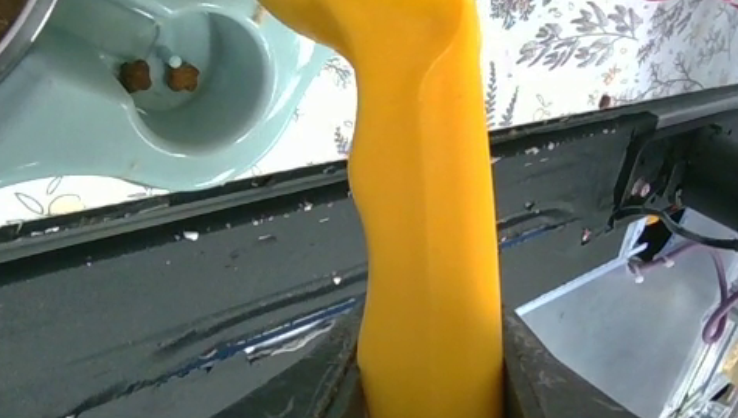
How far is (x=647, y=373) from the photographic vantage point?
0.72 metres

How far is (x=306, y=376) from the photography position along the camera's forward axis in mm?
97

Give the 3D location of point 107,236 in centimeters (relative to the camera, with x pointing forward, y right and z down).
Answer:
(23.0, -8.5, 0.9)

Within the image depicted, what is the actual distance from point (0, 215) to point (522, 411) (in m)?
0.17

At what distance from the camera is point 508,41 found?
31.1cm

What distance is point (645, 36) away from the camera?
38.8 centimetres

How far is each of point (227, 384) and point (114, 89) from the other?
17.1 centimetres

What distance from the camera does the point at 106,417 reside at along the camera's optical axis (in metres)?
0.26

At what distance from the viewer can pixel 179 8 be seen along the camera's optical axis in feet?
0.50

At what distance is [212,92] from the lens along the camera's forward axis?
0.604 ft

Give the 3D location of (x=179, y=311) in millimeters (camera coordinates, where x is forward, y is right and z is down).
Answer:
(261, -71, 39)

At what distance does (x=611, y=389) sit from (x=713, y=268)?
18.4 cm

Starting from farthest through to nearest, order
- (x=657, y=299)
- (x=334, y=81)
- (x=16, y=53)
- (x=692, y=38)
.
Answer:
1. (x=657, y=299)
2. (x=692, y=38)
3. (x=334, y=81)
4. (x=16, y=53)

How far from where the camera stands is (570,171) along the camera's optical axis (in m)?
0.40

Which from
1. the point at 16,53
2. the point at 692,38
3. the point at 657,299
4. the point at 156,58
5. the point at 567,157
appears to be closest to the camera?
the point at 16,53

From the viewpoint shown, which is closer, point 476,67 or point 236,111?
point 476,67

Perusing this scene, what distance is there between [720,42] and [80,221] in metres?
0.43

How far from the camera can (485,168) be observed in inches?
4.41

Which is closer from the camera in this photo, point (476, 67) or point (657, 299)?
point (476, 67)

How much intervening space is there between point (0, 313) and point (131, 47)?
10.0 cm

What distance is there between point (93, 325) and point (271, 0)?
0.16 m

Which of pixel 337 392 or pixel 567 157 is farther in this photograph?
pixel 567 157

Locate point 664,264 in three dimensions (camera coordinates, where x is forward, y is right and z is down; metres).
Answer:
(0.575, 0.266, 0.050)
